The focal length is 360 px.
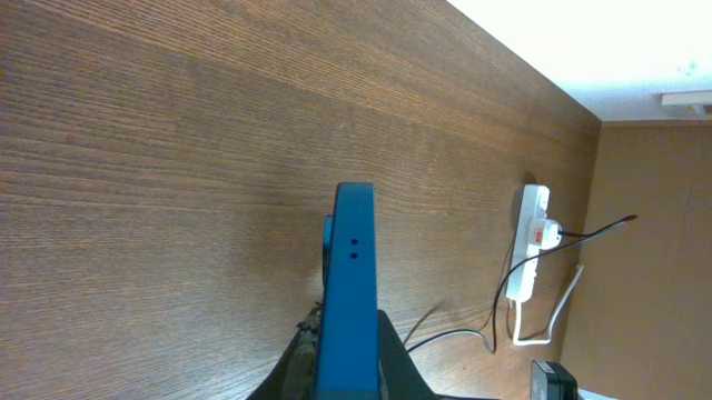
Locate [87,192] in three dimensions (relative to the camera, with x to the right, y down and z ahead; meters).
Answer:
(-0.160, -0.005, 0.213)

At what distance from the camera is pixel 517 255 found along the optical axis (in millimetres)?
635

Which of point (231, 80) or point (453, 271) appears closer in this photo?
point (231, 80)

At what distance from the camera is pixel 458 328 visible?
0.543 meters

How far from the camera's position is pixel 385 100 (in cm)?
37.3

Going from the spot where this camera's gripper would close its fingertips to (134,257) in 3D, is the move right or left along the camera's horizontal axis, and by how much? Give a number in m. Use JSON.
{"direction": "left", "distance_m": 0.145}

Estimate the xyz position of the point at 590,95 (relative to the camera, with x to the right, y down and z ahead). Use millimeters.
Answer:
(464, -211, 711)

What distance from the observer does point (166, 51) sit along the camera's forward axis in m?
0.231

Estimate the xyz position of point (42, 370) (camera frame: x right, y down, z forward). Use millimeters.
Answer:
(-184, 100, 210)

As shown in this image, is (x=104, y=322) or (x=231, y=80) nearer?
(x=104, y=322)

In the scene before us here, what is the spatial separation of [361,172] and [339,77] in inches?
3.67

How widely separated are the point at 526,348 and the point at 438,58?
64.1 cm

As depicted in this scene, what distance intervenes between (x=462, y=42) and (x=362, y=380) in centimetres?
46.5

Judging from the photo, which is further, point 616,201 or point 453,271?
point 616,201

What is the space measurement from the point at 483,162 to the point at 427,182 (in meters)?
0.136

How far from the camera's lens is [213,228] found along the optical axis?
0.268 meters

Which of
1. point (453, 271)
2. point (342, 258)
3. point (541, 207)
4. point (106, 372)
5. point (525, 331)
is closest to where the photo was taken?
point (342, 258)

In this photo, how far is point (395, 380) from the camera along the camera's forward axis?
0.062m

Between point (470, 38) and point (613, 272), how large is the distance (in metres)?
0.743

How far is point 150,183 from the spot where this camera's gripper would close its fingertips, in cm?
19.9

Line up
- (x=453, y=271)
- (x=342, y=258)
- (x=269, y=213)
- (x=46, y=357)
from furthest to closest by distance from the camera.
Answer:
1. (x=453, y=271)
2. (x=269, y=213)
3. (x=46, y=357)
4. (x=342, y=258)

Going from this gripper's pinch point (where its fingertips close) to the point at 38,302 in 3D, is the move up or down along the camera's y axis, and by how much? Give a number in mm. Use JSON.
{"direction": "down", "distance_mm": 25}

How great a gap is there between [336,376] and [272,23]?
27.5cm

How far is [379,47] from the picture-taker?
1.169ft

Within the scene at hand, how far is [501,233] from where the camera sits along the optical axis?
0.598 meters

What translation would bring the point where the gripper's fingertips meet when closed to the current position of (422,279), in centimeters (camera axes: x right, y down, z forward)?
(8.4, 6.6, 36.4)

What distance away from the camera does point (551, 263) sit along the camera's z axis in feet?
2.580
